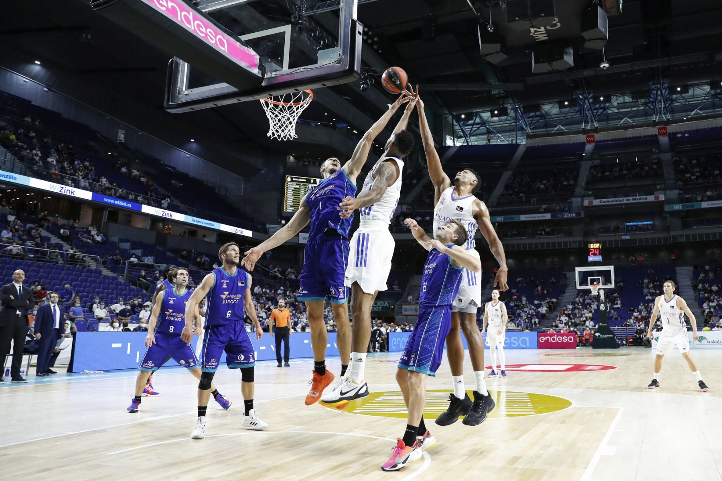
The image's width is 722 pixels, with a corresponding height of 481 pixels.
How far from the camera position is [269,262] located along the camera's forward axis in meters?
34.6

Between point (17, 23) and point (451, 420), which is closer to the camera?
point (451, 420)

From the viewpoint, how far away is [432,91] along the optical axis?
36.0 meters

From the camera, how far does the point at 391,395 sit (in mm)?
8812

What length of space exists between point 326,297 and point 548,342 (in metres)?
24.0

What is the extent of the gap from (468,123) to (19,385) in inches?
1541

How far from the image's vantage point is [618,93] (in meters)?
34.7

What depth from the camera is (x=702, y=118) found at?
120ft

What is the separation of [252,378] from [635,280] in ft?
115

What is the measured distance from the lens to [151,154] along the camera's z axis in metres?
30.5

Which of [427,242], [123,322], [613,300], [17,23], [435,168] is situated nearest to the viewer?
[427,242]

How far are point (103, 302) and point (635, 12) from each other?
2684 cm

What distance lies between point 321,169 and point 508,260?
38.4 m

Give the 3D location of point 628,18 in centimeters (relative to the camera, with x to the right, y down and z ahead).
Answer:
(1312, -1091, 2550)

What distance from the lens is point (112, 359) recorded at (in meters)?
12.8

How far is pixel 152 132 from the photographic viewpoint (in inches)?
1206

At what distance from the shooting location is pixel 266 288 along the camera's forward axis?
98.6ft

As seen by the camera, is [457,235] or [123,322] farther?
[123,322]

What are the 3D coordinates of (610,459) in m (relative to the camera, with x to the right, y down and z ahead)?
(2.09, 1.84, 4.36)

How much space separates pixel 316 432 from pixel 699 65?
35445 mm

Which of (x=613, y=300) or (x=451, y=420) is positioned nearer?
(x=451, y=420)

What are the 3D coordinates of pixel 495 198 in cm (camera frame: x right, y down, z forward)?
(1007, -318, 3900)

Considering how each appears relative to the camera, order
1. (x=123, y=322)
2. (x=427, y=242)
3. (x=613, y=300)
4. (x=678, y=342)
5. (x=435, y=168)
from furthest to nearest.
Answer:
(x=613, y=300)
(x=123, y=322)
(x=678, y=342)
(x=435, y=168)
(x=427, y=242)
